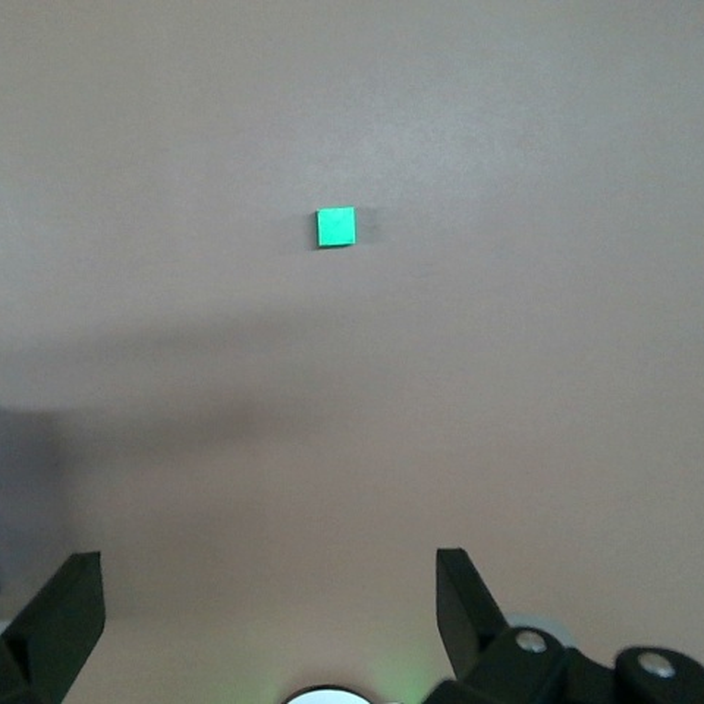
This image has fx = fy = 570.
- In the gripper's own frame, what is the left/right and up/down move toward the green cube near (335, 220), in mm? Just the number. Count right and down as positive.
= (41, -143)
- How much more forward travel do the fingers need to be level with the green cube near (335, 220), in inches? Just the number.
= 15.8
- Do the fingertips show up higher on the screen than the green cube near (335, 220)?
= no
